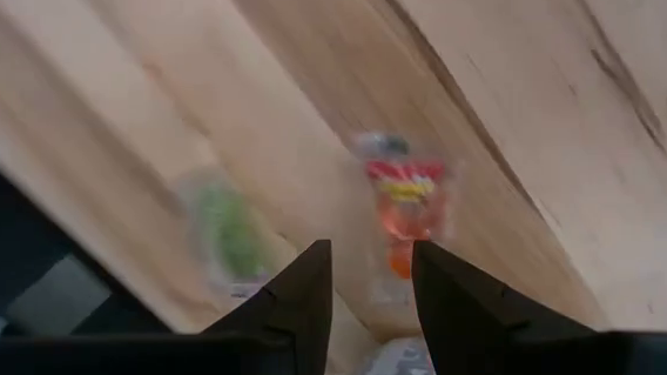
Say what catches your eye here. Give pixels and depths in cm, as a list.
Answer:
- red-and-orange wrapped candy [405,201]: 14.0 cm

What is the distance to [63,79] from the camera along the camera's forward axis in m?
0.167

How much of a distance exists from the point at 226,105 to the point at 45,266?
0.603 feet

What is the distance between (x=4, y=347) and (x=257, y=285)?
0.524 feet

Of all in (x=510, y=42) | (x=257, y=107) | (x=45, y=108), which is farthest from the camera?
(x=45, y=108)

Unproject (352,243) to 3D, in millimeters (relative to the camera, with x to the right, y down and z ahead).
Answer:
(8, 24, 160)

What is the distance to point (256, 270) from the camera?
0.187m

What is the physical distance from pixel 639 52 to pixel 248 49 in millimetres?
114

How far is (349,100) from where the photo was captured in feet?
0.422

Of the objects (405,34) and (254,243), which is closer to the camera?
(405,34)

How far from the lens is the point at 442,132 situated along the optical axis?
0.406ft

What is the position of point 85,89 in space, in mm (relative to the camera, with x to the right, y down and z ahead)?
(-107, -42, 166)

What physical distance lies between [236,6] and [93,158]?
11.5 cm

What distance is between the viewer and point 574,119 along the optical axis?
109 millimetres

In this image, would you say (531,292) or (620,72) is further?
(531,292)

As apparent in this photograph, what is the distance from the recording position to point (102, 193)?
0.656ft

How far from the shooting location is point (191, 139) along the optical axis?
0.526ft

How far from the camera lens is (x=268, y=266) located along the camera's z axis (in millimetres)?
185
